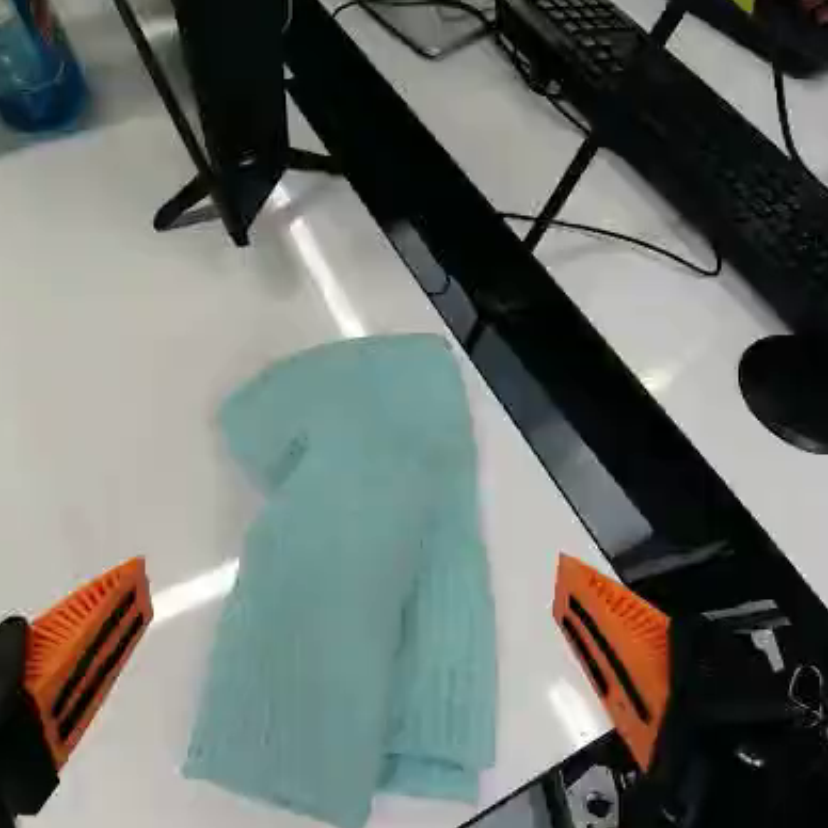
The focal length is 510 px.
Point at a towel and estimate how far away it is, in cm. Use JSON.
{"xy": [351, 677], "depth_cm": 23.9}
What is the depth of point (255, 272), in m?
0.373
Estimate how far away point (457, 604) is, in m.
0.273
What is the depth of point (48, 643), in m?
0.133
